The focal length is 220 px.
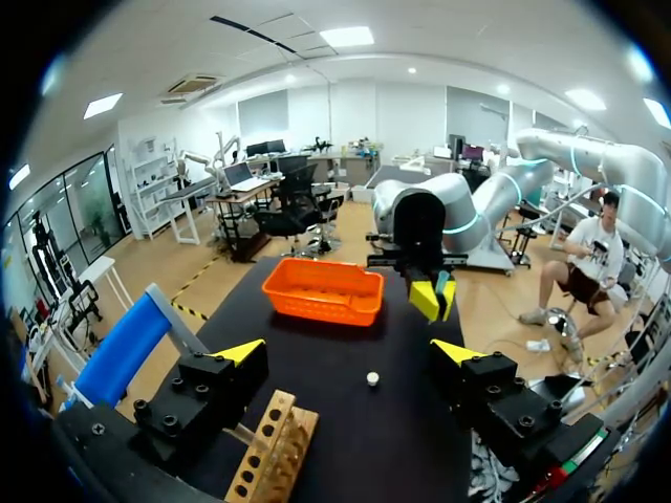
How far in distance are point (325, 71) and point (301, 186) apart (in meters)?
3.003

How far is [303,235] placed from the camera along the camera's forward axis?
2.627m

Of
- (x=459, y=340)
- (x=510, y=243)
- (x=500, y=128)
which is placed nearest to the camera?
(x=459, y=340)

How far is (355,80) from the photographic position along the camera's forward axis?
3.585 metres

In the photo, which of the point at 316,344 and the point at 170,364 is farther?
the point at 170,364

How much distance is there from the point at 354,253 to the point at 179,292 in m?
1.908

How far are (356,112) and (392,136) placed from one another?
0.942 metres

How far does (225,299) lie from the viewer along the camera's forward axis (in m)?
0.619

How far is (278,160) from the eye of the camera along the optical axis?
12.688 feet

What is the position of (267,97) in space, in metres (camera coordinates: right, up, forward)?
(-1.912, 3.989, 4.051)

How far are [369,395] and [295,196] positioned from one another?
1953mm

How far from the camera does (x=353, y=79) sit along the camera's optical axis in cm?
358.4

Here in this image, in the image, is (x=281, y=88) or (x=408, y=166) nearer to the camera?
(x=408, y=166)

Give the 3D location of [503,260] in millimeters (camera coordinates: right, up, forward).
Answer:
(1670, 24, 1954)

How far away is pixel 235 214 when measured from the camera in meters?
2.442

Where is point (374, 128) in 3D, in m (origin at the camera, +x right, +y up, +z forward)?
(0.598, 2.888, 4.143)

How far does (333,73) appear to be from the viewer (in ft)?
10.458

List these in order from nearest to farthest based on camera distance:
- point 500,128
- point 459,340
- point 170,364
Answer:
1. point 459,340
2. point 170,364
3. point 500,128

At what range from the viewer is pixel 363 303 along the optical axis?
24.10 inches

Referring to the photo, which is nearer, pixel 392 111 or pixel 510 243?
pixel 510 243

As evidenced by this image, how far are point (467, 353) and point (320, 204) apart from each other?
80.20 inches

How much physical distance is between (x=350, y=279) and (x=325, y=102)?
4.954 meters

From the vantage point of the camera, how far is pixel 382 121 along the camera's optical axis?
402.4cm
